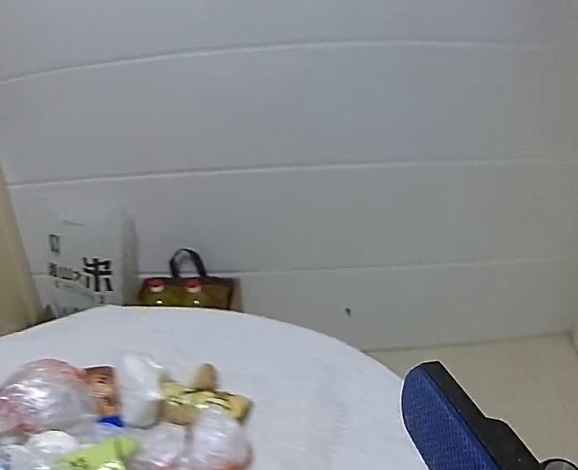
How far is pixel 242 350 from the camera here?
476 mm

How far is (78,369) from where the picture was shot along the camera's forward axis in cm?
41.2

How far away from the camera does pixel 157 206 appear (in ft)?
4.072

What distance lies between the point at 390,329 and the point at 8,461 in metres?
1.240

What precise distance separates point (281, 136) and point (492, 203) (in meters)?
0.582

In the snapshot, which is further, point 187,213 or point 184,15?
point 187,213

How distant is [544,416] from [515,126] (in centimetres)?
76.8

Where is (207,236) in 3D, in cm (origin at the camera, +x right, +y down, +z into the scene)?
(-20.9, 0.4, 128.5)

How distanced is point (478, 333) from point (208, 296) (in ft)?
2.723

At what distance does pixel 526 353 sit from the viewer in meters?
1.425

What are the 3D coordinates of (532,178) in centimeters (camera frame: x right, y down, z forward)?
(65.2, -14.0, 122.1)

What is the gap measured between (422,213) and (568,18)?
0.638 m

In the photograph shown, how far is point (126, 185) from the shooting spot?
3.974 feet

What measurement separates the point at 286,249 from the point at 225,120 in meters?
0.372

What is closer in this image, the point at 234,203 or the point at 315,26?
the point at 315,26

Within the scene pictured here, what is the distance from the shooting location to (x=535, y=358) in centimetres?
140.2

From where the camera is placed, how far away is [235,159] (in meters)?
1.188

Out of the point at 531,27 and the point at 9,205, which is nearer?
the point at 531,27

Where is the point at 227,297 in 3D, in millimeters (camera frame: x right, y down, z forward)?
(-154, 158, 1271)

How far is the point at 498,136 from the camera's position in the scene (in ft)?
3.835

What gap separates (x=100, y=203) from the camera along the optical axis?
48.50 inches
